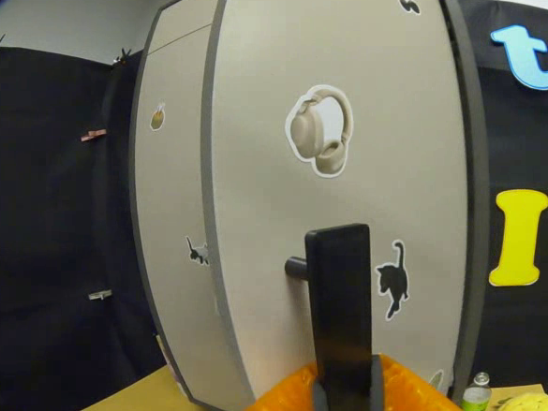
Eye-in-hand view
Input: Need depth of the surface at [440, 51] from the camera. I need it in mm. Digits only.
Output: 230
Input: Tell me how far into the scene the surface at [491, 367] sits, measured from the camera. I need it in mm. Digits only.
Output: 680
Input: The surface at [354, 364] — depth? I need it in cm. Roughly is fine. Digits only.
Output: 11
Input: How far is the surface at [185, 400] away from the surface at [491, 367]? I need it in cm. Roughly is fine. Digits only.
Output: 102
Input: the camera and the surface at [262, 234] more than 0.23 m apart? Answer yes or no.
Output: no
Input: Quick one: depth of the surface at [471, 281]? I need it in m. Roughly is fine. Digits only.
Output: 0.25
